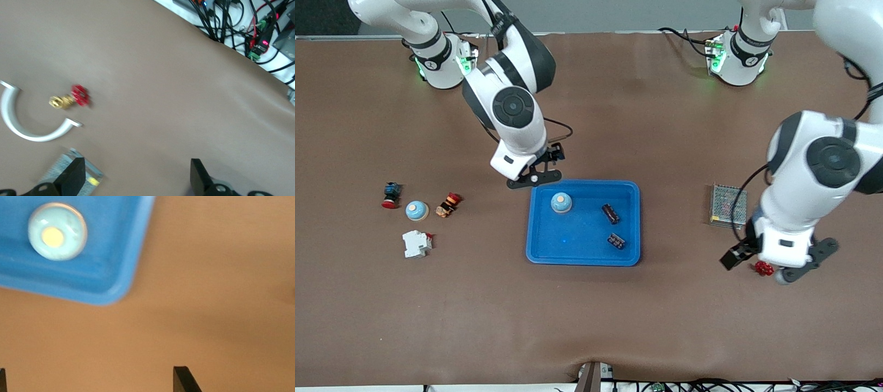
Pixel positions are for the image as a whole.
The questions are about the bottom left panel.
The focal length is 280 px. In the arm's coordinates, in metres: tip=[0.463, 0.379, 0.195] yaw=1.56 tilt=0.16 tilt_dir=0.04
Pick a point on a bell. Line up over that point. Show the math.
Bell: pixel (58, 231)
Where the gripper would land: (96, 275)
Offset right in the picture: about -0.037 m
Offset up in the picture: about 0.061 m
Picture right, in the arm's axes = (cos(yaw), sin(yaw)) = (cos(1.56), sin(1.56)) = (0.011, 1.000)
Picture up, in the arm's axes = (-sin(yaw), cos(yaw)) = (-1.000, 0.011)
Move = offset right * picture right + offset up * picture up = -0.037 * (0.011, 1.000) + 0.061 * (-1.000, 0.011) = (-0.061, -0.036) m
New position = tip + move = (0.463, 0.379) + (-0.061, -0.036) = (0.402, 0.343) m
Length of the move = sqrt((-0.061)^2 + (-0.036)^2) = 0.071 m
Already lined up (within 0.02 m)? 0.071 >= 0.02, so no
